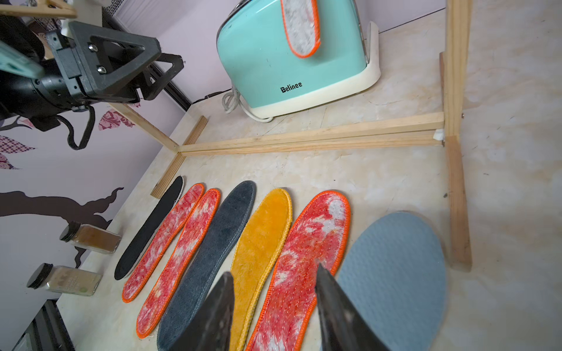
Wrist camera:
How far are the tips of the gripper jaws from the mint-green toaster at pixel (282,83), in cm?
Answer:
33.8 centimeters
